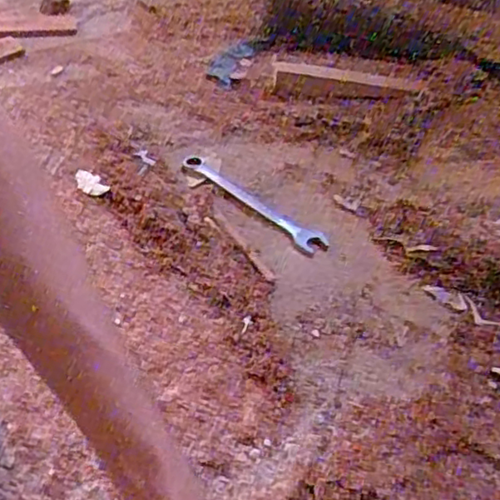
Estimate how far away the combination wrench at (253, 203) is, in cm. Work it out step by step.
Edges: (183, 159), (327, 250)
Actual size parallel to the image plane ≈ 19.3 cm
Size in the image = √((327 − 183)² + (250 − 159)²) = 170 px
Focal length ≈ 620 px
Depth = focal length × actual size / size in the image = 620 × 19.3 / 170 = 70.4 cm
